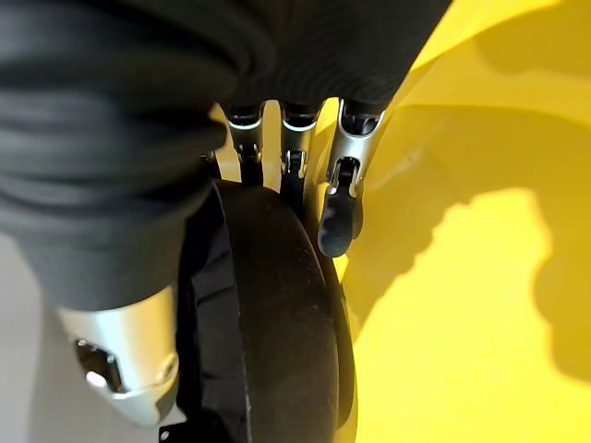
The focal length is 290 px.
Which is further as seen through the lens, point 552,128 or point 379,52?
point 552,128

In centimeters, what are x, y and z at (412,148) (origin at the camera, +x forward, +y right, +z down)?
(15.5, 6.9, -4.6)

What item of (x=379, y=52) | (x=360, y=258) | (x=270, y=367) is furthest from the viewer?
(x=360, y=258)

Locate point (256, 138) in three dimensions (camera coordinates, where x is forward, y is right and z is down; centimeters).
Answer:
(13.6, -1.2, -4.5)

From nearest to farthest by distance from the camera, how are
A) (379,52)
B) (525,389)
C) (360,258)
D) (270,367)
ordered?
(379,52) < (270,367) < (525,389) < (360,258)

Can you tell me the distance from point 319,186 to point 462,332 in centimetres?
10.0

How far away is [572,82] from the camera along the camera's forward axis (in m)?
0.11

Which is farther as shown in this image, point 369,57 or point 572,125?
point 572,125

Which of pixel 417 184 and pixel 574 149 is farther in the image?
pixel 417 184

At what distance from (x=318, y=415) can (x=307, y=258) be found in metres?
0.06

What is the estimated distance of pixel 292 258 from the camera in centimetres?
12.3

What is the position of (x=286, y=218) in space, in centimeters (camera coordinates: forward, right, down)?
(13.4, 0.2, -0.8)

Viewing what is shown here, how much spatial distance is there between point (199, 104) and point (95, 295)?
4.5 cm

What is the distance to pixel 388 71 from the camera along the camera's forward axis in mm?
74

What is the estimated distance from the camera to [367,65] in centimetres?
7.1

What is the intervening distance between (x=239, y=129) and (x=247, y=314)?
8.0cm

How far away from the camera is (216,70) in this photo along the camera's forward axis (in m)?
0.05

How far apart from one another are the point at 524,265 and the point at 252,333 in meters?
0.12

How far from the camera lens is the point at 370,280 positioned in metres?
0.17

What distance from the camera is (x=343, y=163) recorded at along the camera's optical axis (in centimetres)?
11.6

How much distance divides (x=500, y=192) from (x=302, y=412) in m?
0.12

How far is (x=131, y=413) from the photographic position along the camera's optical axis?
89mm

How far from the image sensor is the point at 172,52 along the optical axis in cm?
4.2
